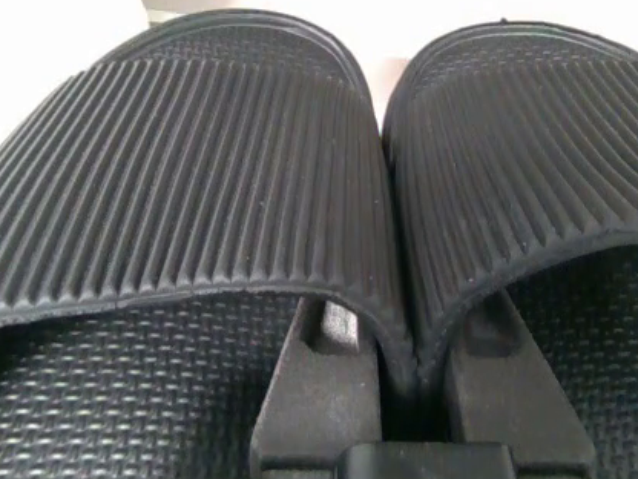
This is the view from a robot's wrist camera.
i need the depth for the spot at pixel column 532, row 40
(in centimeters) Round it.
14cm
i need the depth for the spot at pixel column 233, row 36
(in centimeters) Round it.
14cm
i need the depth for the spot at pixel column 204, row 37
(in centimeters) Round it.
14cm
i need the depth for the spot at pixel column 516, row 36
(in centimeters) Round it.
14cm
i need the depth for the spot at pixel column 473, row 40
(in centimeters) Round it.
14cm
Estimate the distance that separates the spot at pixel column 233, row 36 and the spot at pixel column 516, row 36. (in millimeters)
81mm
